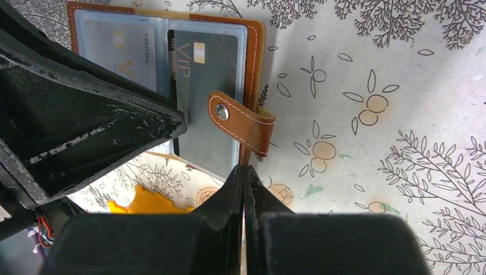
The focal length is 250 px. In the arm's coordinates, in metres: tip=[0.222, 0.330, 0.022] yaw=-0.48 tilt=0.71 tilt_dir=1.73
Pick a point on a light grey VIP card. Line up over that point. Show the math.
Light grey VIP card: pixel (118, 45)
Where the gripper would land: (255, 160)
Error right in the image ≈ -0.092 m
Error up in the image ≈ 0.073 m
Image right, in the arm's axes = (cos(yaw), sin(yaw)) = (cos(-0.48), sin(-0.48)) = (0.887, -0.462)
Image up, in the arm's axes = (-sin(yaw), cos(yaw)) = (0.462, 0.887)
Move = error right × image right + error up × image up = -0.092 × (0.887, -0.462) + 0.073 × (0.462, 0.887) = (-0.048, 0.107) m
Goal = tip + move = (0.222, 0.330) + (-0.048, 0.107) = (0.174, 0.437) m
Distance to move = √((-0.048)² + 0.107²) = 0.117 m
Lined up already (within 0.02 m)? 0.117 ≥ 0.02, so no
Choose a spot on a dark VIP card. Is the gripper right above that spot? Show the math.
Dark VIP card: pixel (203, 52)
Where the gripper would land: (255, 160)
Error right in the image ≈ -0.026 m
Error up in the image ≈ 0.068 m
Image right, in the arm's axes = (cos(yaw), sin(yaw)) = (cos(-0.48), sin(-0.48)) = (0.887, -0.462)
Image up, in the arm's axes = (-sin(yaw), cos(yaw)) = (0.462, 0.887)
Move = error right × image right + error up × image up = -0.026 × (0.887, -0.462) + 0.068 × (0.462, 0.887) = (0.008, 0.072) m
Goal = tip + move = (0.222, 0.330) + (0.008, 0.072) = (0.230, 0.402) m
Distance to move = √(0.008² + 0.072²) = 0.072 m
Lined up (within 0.02 m)? 0.072 ≥ 0.02, so no
